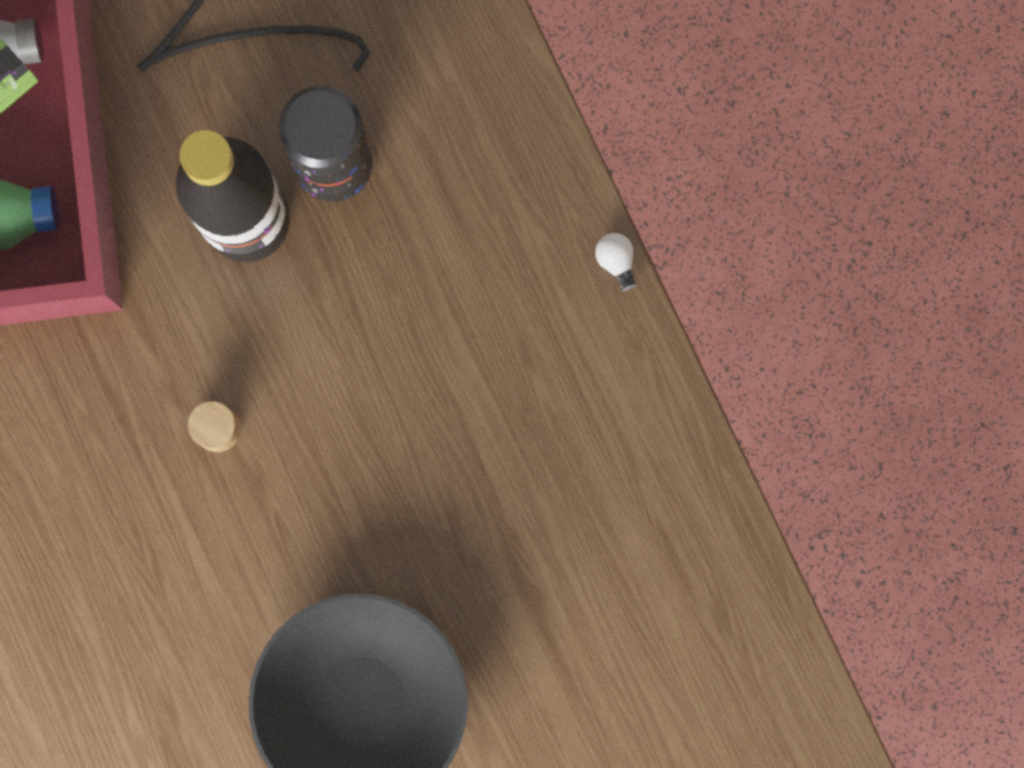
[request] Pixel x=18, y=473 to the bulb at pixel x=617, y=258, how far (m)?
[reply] about 0.43m
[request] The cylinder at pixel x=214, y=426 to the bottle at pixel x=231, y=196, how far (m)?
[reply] about 0.19m
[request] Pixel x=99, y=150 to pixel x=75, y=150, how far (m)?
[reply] about 0.05m
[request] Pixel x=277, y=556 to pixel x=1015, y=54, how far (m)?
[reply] about 1.05m
